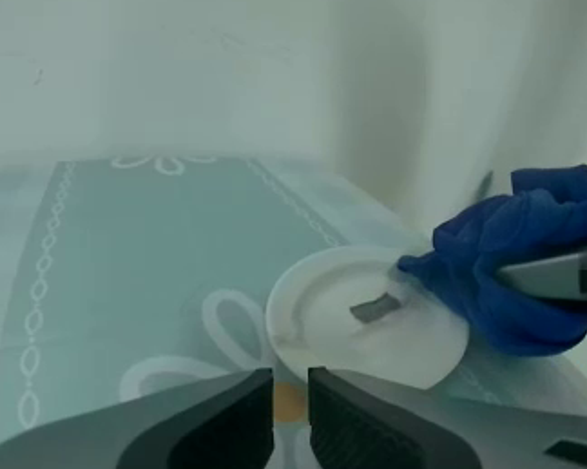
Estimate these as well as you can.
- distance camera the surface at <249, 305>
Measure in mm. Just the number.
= 184
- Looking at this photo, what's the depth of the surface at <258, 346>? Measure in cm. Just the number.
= 15.8
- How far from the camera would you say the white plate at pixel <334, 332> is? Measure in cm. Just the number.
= 17.4
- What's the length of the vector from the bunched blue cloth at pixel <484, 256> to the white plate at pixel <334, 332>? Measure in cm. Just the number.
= 11.6
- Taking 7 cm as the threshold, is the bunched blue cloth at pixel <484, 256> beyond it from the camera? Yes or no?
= Yes
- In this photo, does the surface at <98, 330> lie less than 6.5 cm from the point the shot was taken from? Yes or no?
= No
